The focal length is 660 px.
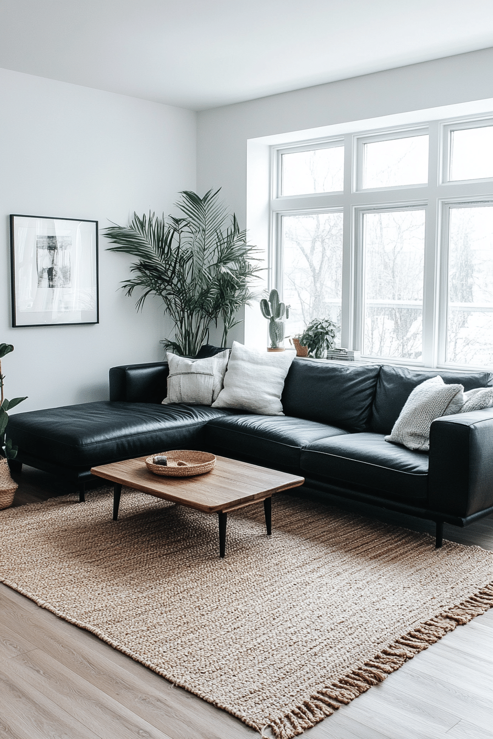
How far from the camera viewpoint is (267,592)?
2723 mm

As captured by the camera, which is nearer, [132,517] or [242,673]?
[242,673]

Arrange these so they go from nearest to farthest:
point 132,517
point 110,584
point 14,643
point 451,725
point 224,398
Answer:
point 451,725
point 14,643
point 110,584
point 132,517
point 224,398

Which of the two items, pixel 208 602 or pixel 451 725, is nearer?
pixel 451 725

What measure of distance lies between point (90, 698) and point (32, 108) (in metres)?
4.05

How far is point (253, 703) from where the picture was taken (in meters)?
1.97

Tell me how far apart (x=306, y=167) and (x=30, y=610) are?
414cm

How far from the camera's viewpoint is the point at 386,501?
333 centimetres

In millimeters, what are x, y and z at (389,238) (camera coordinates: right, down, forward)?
(1078, -986, 4977)

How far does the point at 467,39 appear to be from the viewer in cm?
388

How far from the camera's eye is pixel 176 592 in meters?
2.71

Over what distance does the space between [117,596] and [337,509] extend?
1.54m

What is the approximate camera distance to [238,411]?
459 centimetres

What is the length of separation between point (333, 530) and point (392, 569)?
53cm

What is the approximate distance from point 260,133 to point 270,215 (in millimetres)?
703

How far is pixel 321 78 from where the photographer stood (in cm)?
472

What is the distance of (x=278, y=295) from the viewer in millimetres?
5242

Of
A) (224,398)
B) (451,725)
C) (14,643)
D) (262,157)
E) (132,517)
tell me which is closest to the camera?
(451,725)

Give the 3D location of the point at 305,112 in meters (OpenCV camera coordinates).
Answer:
(0.45, -1.96, 5.03)

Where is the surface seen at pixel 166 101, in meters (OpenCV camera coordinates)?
(-0.65, -2.19, 5.39)

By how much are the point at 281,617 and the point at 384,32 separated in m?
3.22

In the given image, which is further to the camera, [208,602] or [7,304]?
[7,304]

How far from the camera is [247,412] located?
4574 millimetres
